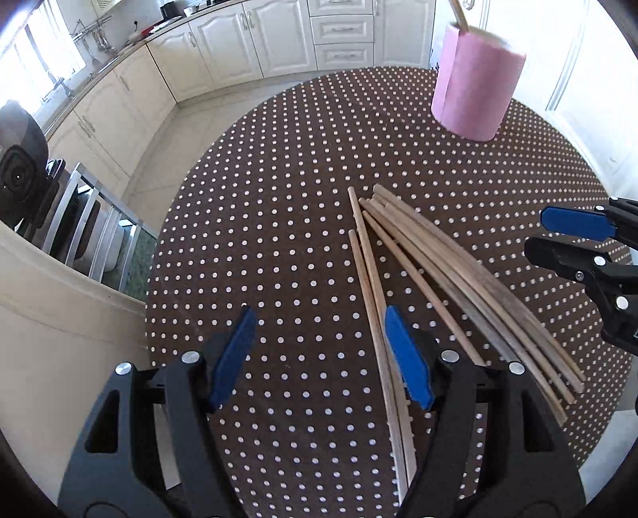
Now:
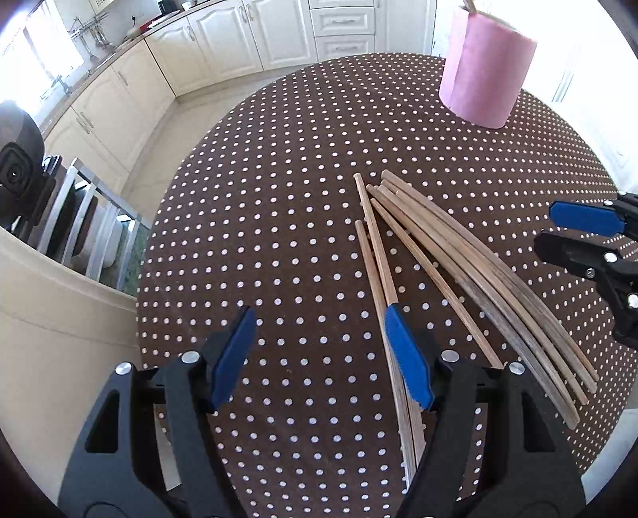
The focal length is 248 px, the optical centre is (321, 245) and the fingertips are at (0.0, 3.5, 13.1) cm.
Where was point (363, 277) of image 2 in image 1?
[354, 282]
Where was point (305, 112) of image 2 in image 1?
[304, 128]
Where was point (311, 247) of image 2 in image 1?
[308, 255]
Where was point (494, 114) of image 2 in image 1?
[483, 127]
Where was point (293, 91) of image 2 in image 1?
[293, 106]
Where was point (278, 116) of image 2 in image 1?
[278, 131]
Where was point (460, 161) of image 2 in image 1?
[448, 174]
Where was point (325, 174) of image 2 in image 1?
[321, 188]
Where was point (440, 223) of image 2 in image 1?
[426, 233]
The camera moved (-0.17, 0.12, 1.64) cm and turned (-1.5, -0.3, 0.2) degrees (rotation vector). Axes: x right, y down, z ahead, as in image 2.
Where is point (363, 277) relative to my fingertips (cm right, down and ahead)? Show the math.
Match in image 1: (354, 282)
Lens distortion: small
Corrected for the turn = (354, 282) rotated by (1.5, 0.3, -0.2) degrees = (355, 275)
Parallax in x = 355 − 363 = -8 px, too small to triangulate
Estimated depth ≈ 13.9 cm
Right of the camera = (x − centre x) × depth / focal length = (363 − 321) × 13.9 / 248 = 2.4 cm
Down from the camera = (y − centre y) × depth / focal length = (277 − 245) × 13.9 / 248 = 1.8 cm
From the fingertips = (right, down, depth) − fingertips = (2.4, 1.8, 13.9) − (0.0, 3.5, 13.1) = (2.4, -1.7, 0.8) cm
If I closed now, would that point be between the fingertips? maybe
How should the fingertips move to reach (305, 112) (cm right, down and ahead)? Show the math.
Match in image 1: (304, 128)
Lens distortion: too large to triangulate
Estimated depth ≈ 20.6 cm
Right of the camera ≈ -1.5 cm
Down from the camera ≈ -12.4 cm
From the fingertips = (right, down, depth) − fingertips = (-1.5, -12.4, 20.6) − (0.0, 3.5, 13.1) = (-1.5, -15.9, 7.5) cm
If I closed now, would that point be between the fingertips? no
